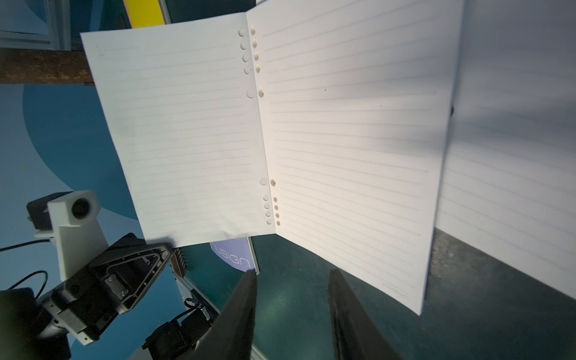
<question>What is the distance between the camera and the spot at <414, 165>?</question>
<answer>I'd estimate 0.123 m.</answer>
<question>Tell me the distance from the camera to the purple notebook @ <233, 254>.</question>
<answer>0.327 m.</answer>
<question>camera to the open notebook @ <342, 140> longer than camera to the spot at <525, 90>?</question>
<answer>yep</answer>
